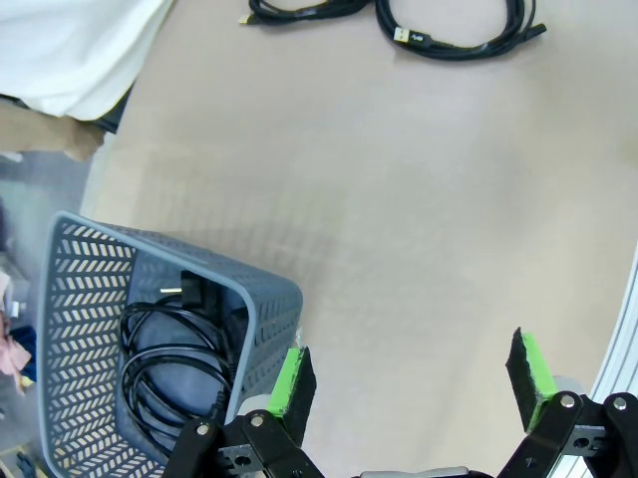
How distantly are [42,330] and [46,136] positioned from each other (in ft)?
0.980

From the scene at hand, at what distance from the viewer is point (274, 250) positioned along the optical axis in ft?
1.110

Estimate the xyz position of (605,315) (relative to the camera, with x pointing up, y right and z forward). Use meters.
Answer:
(-0.067, 0.270, 0.261)

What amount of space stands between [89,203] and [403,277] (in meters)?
1.713

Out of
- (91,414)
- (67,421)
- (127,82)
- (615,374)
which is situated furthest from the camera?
(127,82)

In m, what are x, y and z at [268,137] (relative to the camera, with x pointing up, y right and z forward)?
(0.105, -0.050, 0.343)

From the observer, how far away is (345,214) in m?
0.323

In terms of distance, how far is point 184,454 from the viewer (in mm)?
82

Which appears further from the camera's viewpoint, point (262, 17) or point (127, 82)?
point (127, 82)

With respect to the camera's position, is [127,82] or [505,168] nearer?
[505,168]

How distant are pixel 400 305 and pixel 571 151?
0.220 m

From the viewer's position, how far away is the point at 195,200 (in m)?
0.361

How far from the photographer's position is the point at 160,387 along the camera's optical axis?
36.1 cm

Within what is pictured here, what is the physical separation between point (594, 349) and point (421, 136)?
26.4cm

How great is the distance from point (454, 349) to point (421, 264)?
8.2 cm

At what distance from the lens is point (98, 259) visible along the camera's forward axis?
0.319m

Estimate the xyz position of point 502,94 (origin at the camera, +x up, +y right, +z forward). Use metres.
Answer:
(0.142, 0.173, 0.290)

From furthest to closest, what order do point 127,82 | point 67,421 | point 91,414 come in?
point 127,82 → point 91,414 → point 67,421

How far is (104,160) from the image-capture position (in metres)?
1.492

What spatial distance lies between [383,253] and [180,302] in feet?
0.680

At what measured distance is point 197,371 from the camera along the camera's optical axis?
1.144 ft

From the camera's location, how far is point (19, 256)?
5.535 feet
